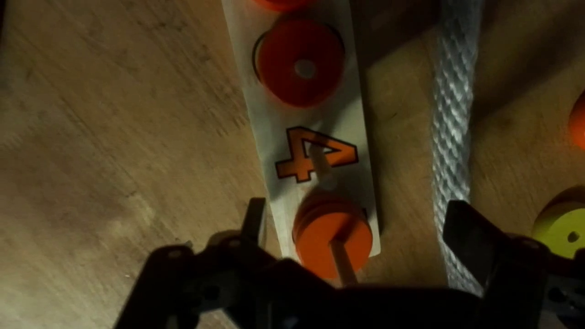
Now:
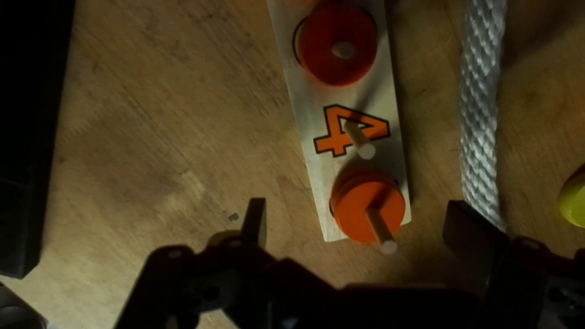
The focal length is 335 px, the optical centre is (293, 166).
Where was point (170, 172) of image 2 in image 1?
[115, 194]
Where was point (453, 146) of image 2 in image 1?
[425, 173]
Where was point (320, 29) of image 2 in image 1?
[281, 45]
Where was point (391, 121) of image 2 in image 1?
[359, 146]
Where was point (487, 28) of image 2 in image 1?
[460, 52]
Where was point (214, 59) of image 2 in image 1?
[166, 71]
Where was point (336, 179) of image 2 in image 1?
[299, 206]
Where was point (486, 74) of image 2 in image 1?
[459, 99]
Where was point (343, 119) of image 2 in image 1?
[307, 143]
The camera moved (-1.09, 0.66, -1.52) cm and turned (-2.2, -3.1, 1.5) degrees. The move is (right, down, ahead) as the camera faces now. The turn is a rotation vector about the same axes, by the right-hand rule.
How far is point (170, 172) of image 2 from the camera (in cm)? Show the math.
Same point in image 1: (115, 194)
Lens distortion: small
Without the rotation = (115, 194) rotated by (2.2, 3.1, -1.5) degrees = (139, 185)
Disparity in x = 139 - 170 = -31 px
Pixels from centre = 139 - 293 = -154 px
Depth = (focal length × move right - pixels from centre × move ahead) / disparity = (335 × (-1.09) - (-154) × (-1.52)) / (-31) = (-365.15 - 234.08) / (-31) = -599.23 / (-31) = 19.3 cm
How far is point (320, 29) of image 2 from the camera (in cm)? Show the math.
Same point in image 1: (281, 45)
Lens distortion: small
Without the rotation = (281, 45) rotated by (2.2, 3.1, -1.5) degrees = (296, 30)
Disparity in x = 296 - 320 = -24 px
Pixels from centre = 296 - 293 = 3 px
Depth = (focal length × move right - pixels from centre × move ahead) / disparity = (335 × (-1.09) - 3 × (-1.52)) / (-24) = (-365.15 - (-4.56)) / (-24) = -360.59 / (-24) = 15.0 cm
